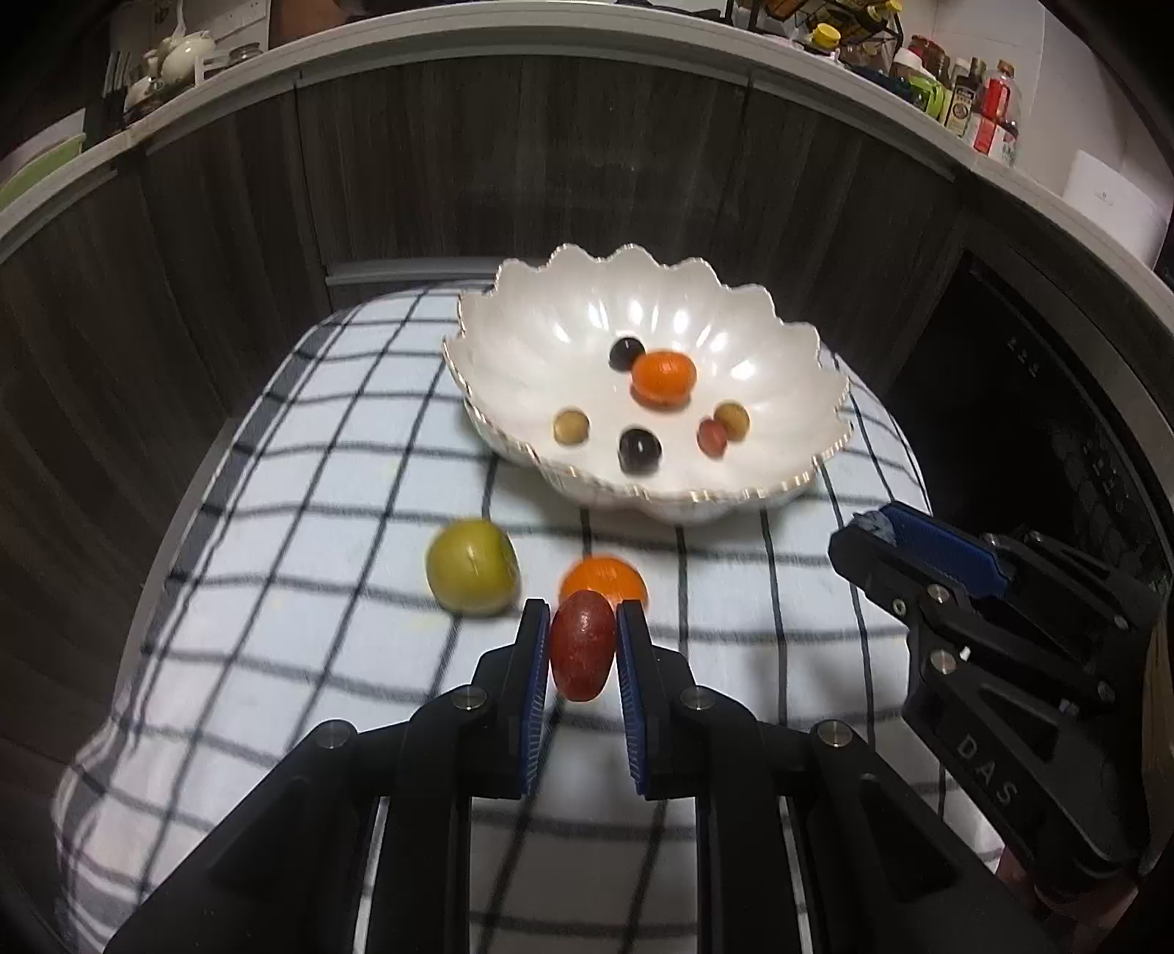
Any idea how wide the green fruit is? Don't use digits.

Five centimetres

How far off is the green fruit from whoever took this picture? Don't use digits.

Twenty centimetres

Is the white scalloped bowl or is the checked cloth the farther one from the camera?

The white scalloped bowl

